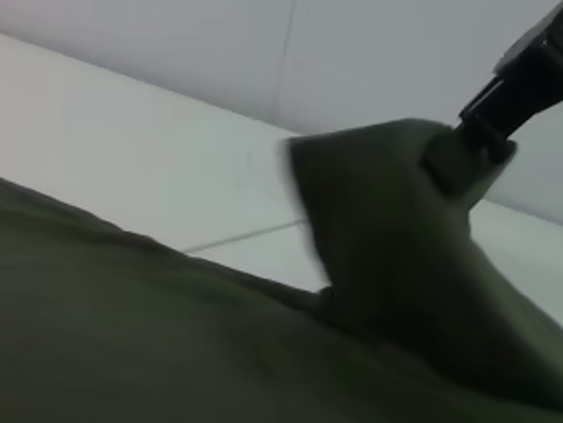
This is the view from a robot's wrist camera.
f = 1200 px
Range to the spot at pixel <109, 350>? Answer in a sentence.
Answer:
It's roughly 54.9 centimetres from the lens.
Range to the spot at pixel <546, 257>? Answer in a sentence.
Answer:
It's roughly 84.3 centimetres from the lens.
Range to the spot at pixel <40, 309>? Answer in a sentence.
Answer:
It's roughly 57.8 centimetres from the lens.
